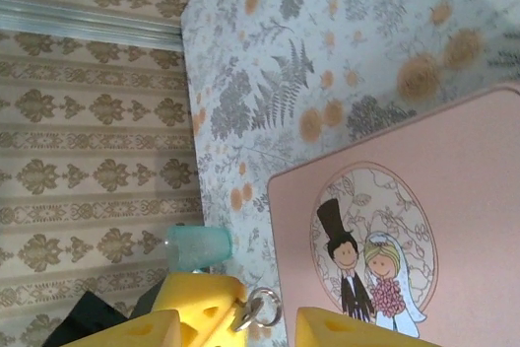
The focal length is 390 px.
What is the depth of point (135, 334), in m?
0.08
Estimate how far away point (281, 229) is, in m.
0.37
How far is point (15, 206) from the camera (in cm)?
68.9
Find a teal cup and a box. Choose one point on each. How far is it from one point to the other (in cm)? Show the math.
Teal cup: pixel (200, 245), depth ≈ 61.9 cm
Box: pixel (487, 242), depth ≈ 19.9 cm
Offset in the image plane ≈ 20.0 cm
Depth offset = 61.9 - 19.9 = 42.0 cm
Distance = √(offset in the image plane² + depth offset²) = √(20.0² + 42.0²) = 46.5 cm
